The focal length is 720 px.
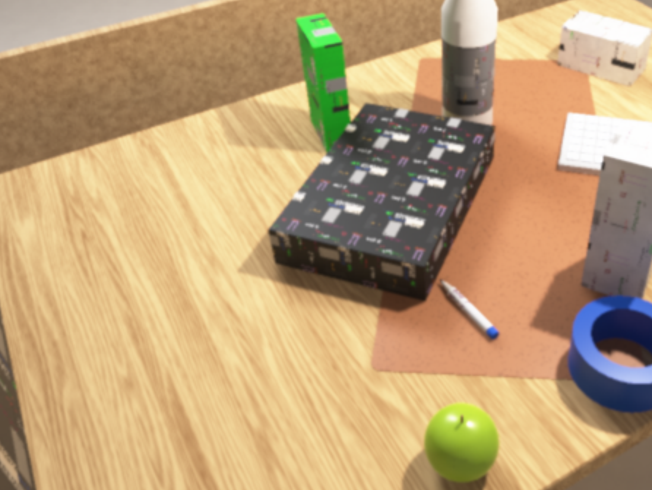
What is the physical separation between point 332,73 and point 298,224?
23.9 cm

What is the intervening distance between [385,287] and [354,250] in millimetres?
59

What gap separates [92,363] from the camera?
82.3cm

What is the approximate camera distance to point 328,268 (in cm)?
86.2

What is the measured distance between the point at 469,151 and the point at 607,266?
249mm

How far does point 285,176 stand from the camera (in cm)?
103.0

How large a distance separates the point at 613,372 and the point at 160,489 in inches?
17.13

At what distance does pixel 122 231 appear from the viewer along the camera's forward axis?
979 millimetres

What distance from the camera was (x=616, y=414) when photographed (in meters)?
0.689

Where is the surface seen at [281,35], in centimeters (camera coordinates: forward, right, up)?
(129.7, -7.8, 37.3)

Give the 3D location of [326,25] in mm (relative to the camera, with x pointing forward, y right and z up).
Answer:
(985, 2, 300)

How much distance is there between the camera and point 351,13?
1327 mm

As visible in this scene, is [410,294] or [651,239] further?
[410,294]

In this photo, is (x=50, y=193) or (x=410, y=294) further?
(x=50, y=193)

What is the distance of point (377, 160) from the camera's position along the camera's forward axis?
0.938 meters

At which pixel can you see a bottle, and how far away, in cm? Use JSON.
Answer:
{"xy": [468, 35], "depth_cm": 93.4}

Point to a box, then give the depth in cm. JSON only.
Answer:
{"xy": [632, 208], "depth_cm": 70.5}

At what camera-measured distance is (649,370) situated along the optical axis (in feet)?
2.175
